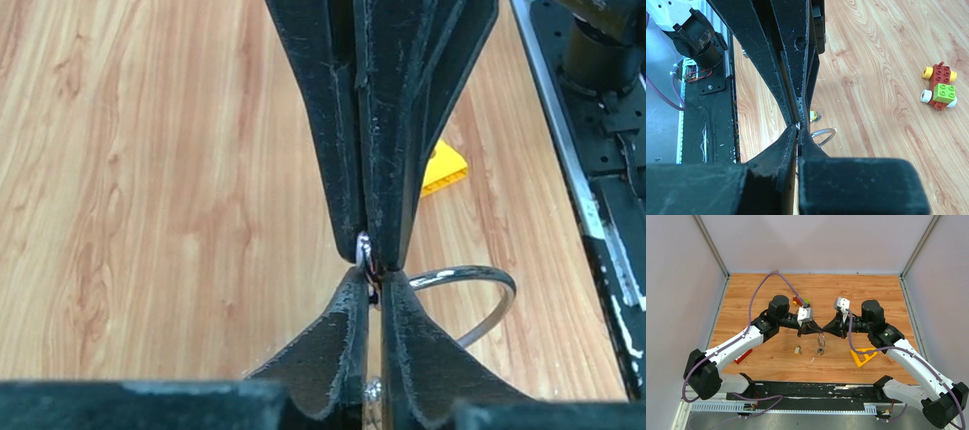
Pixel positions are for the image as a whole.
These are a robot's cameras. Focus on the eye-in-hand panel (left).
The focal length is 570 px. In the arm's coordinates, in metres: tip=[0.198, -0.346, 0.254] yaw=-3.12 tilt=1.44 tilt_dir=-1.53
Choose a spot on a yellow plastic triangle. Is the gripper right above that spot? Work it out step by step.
Yellow plastic triangle: at (444, 166)
Spot straight below the gripper: (376, 279)
Error right in the image ≈ 0.026 m
Error up in the image ≈ 0.195 m
Image right, in the arm's axes = (cos(yaw), sin(yaw)) = (cos(-3.12), sin(-3.12)) = (-1.000, -0.022)
Image up, in the arm's axes = (-sin(yaw), cos(yaw)) = (0.022, -1.000)
Move = error right · image right + error up · image up = 0.026 · (-1.000, -0.022) + 0.195 · (0.022, -1.000) = (-0.022, -0.196) m
Goal = tip + move = (0.198, -0.346) + (-0.022, -0.196) = (0.176, -0.542) m
Length of the move = √((-0.022)² + (-0.196)²) = 0.197 m
Lined up (within 0.02 m)? 0.197 ≥ 0.02, so no
